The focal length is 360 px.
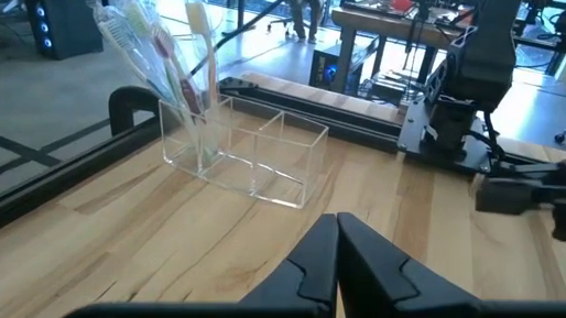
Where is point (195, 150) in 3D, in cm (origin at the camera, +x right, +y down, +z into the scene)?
(-10.1, -1.0, 42.1)

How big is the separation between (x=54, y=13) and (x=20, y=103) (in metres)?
0.987

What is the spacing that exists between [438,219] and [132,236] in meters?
0.317

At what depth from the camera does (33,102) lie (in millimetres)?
2352

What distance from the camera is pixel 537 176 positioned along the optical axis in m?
0.448

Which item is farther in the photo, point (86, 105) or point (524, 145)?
point (86, 105)

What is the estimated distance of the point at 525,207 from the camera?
0.218 metres

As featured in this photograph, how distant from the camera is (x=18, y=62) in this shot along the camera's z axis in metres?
2.903

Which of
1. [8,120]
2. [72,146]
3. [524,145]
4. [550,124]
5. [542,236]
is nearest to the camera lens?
[542,236]

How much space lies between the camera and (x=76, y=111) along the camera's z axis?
2306 mm

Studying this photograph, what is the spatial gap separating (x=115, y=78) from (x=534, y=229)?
2990 mm

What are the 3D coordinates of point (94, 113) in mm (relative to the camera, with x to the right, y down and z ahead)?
(-1178, -282, 2302)

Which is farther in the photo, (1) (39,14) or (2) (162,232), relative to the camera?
(1) (39,14)

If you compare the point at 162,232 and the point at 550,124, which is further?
the point at 550,124

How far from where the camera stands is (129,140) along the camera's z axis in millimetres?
453

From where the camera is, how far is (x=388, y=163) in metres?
0.486

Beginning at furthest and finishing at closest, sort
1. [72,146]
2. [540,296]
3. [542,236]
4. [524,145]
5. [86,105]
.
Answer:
[86,105] > [72,146] > [524,145] > [542,236] > [540,296]

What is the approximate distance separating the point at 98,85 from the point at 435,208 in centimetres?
281.3

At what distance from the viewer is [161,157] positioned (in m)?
0.447

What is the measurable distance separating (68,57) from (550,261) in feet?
11.742

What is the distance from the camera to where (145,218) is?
353mm

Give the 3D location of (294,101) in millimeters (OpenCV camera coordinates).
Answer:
(20, -96, 602)

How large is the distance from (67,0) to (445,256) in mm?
3484
